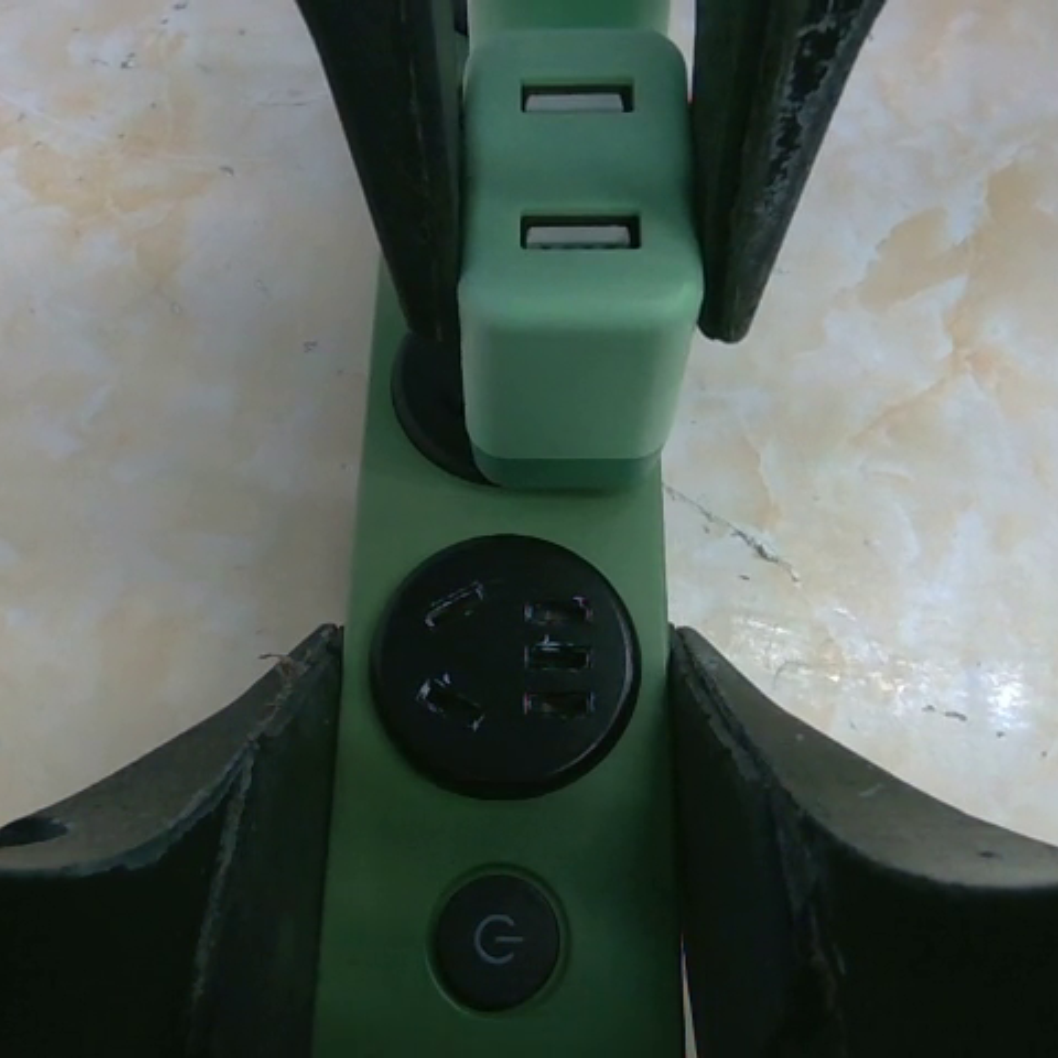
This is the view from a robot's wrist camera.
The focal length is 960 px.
**With y measured downward from the top of the image, whose center has the lower y number, the power button near (499,926) or the socket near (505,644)?**
The socket.

**If the picture were flipped upside down, would the power button near (499,926) be below the socket?**
No.

